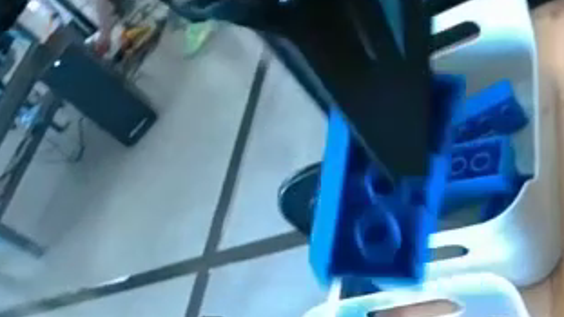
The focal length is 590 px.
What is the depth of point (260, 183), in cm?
231.0
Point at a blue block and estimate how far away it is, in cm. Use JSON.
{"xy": [376, 214], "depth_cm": 16.2}
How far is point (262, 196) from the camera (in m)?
2.250
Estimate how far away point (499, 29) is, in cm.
41.4
